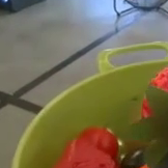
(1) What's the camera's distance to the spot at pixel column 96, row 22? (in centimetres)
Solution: 301.5 cm
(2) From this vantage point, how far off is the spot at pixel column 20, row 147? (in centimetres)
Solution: 15.0 cm
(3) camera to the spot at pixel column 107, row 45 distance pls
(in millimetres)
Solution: 2615 mm
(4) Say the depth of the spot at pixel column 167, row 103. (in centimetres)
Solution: 11.4 cm
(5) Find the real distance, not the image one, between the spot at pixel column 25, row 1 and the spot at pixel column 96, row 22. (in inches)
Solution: 31.4 in
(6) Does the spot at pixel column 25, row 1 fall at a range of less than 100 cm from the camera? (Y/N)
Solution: N
